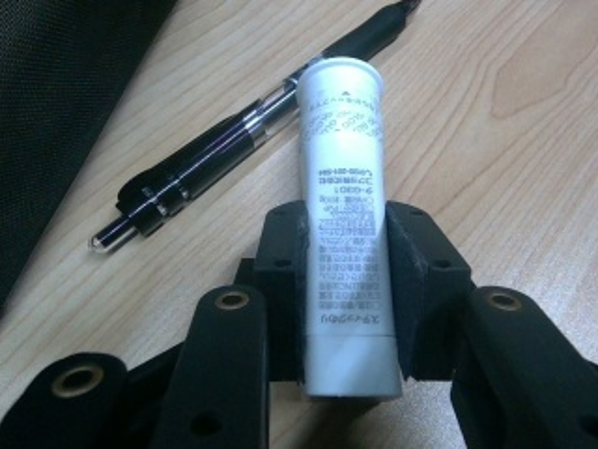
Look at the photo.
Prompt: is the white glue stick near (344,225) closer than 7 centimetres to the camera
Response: no

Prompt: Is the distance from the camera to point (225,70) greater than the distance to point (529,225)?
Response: yes

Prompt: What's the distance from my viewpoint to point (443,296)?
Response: The scene depth at point (443,296) is 7 centimetres.

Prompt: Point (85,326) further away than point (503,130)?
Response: no

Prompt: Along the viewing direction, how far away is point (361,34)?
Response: The scene depth at point (361,34) is 15 centimetres.

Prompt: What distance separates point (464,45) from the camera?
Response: The depth of point (464,45) is 16 centimetres.

